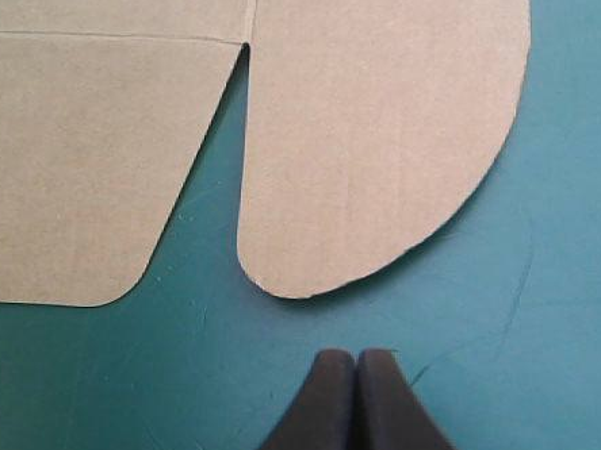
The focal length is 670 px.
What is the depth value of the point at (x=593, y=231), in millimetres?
203 millimetres
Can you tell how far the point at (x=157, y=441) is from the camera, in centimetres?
20.3 centimetres
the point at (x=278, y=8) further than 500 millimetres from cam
no
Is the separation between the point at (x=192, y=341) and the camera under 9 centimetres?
no
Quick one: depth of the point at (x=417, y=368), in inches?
7.8 inches
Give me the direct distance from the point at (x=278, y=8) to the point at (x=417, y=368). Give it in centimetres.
13.1 centimetres
